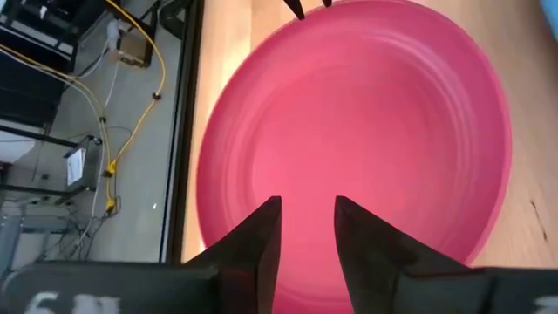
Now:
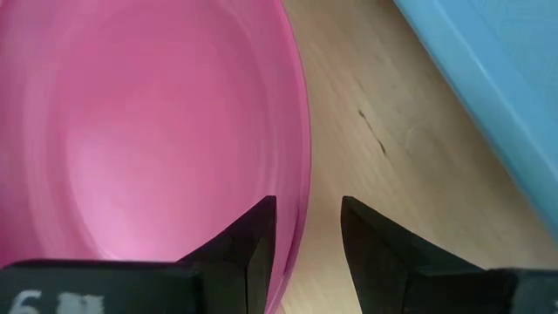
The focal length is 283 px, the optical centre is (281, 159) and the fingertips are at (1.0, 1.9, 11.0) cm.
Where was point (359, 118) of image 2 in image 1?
[530, 207]
